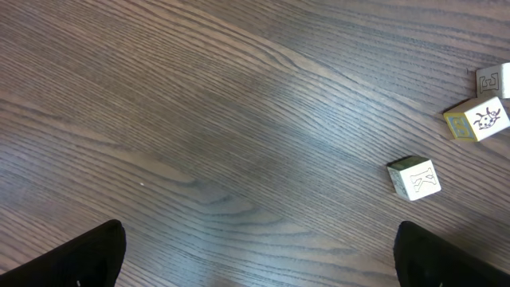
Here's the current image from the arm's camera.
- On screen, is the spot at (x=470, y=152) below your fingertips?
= no
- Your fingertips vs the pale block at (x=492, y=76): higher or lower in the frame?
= lower
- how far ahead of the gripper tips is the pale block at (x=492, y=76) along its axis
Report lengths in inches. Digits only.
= 6.5
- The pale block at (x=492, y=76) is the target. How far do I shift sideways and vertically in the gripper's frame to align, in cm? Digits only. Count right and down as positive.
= 21.4, -2.5
